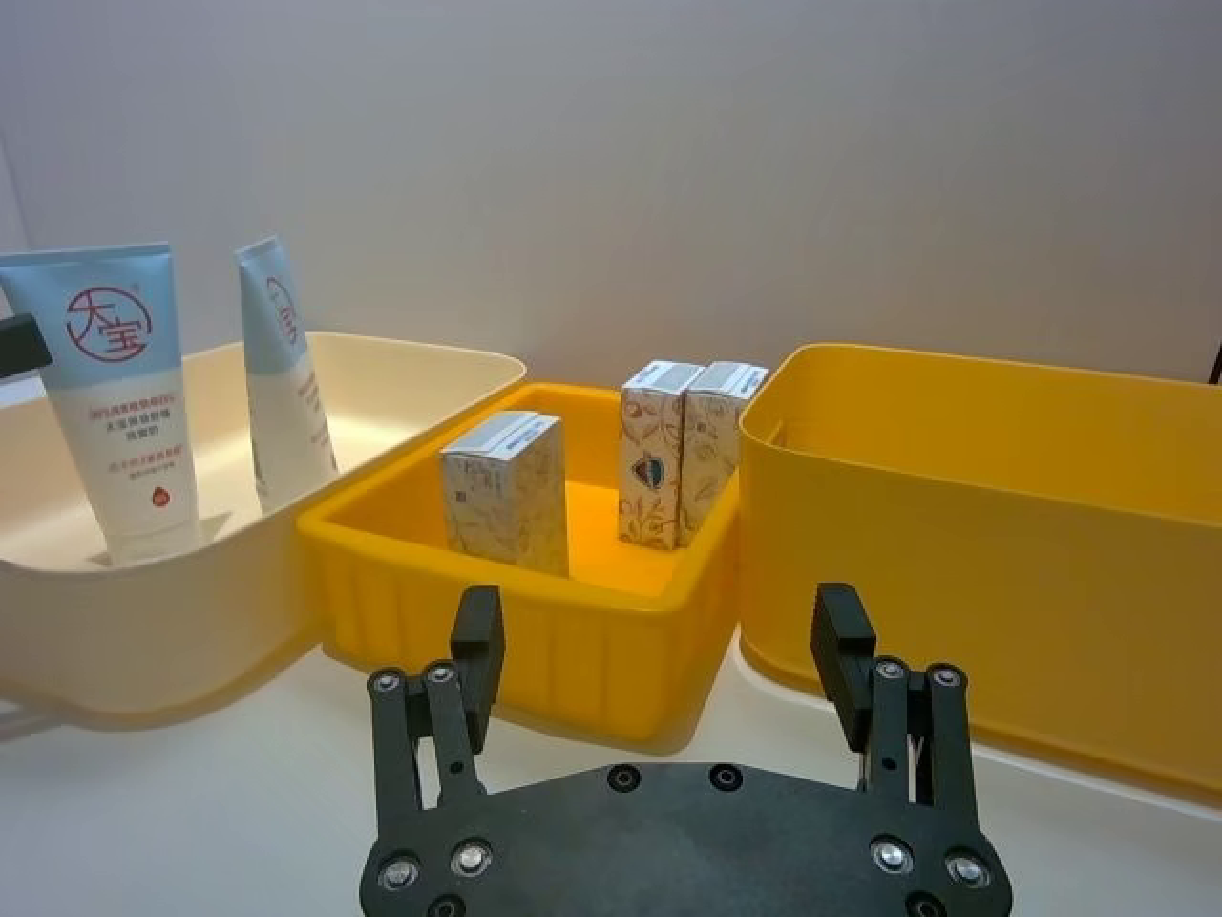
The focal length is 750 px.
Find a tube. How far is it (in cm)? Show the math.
Location: (291, 438)
Endpoints: (247, 379), (311, 365)
Size in the image = sqrt((311 - 247)^2 + (379 - 365)^2) = 66 px
Physical size: about 3.7 cm
Depth = focal length * physical size / size in the image = 750 * 3.7 / 66 = 42.0 cm
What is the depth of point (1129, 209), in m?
0.392
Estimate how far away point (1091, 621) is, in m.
0.274
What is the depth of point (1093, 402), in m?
0.417
